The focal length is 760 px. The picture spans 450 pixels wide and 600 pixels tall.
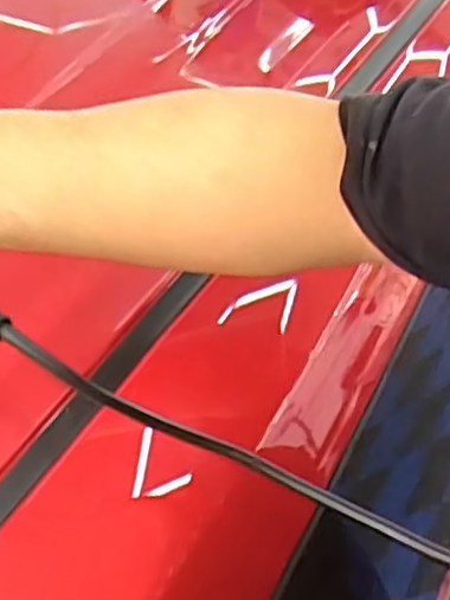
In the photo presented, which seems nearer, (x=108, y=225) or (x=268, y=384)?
(x=108, y=225)

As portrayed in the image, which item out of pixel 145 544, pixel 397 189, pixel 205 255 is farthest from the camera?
pixel 145 544

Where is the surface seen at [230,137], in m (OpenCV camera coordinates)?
(0.002, -0.080, 0.378)

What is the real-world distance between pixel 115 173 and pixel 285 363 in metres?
0.26

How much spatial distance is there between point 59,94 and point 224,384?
355 mm

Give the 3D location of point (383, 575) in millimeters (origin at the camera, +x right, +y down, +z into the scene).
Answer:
(181, 318, 903)

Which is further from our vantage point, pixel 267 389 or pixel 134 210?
pixel 267 389

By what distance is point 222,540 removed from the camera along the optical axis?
709 mm

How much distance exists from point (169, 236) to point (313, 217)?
7.2cm

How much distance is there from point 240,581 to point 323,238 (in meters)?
0.43

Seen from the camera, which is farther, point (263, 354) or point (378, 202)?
point (263, 354)

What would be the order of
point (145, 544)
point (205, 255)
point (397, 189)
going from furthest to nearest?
point (145, 544) > point (205, 255) > point (397, 189)

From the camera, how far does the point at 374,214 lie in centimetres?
37.1

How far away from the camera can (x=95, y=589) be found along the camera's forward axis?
2.212ft

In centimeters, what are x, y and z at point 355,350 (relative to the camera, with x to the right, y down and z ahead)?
(9.8, 3.8, 58.5)

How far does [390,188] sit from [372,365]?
25.3 centimetres

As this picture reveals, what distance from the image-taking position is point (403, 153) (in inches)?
13.69

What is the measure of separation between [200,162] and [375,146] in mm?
84

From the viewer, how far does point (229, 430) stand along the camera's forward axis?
1.925 ft

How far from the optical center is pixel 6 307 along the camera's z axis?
1.603ft

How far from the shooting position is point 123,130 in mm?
376

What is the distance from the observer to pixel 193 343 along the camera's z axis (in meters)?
0.56

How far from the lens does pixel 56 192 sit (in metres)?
0.36
